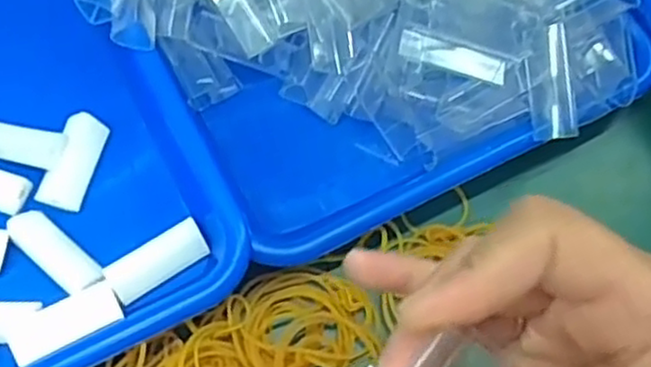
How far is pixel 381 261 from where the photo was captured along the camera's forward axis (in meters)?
0.23

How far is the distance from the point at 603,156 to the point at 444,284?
0.838 ft

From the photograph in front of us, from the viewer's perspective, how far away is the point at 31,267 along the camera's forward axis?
0.32m

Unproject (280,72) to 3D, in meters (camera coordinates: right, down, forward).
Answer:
(-0.024, -0.059, 0.374)

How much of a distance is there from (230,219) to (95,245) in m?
0.07

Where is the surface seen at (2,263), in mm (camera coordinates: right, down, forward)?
(-146, 36, 319)

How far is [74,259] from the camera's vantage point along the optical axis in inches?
12.64

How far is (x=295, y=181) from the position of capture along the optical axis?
1.176 feet

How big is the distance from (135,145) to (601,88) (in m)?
0.23

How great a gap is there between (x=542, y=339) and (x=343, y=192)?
167 millimetres

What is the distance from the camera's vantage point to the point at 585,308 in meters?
0.18

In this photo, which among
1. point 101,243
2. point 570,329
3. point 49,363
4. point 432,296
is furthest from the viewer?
point 101,243

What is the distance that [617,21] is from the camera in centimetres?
37.5

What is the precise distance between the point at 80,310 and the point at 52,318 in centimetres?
1.2

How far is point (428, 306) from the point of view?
0.17 m

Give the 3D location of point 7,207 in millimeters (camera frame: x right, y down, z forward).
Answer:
(-148, 11, 328)

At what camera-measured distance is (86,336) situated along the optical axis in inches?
11.82

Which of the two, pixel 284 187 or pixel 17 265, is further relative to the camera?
pixel 284 187

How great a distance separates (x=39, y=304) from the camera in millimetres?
309

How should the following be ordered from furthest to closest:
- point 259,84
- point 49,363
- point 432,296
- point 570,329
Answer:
point 259,84 → point 49,363 → point 570,329 → point 432,296

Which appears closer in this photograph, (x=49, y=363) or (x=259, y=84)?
(x=49, y=363)

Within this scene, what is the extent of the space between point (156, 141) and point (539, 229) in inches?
9.13

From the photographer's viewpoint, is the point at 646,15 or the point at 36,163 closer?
the point at 36,163
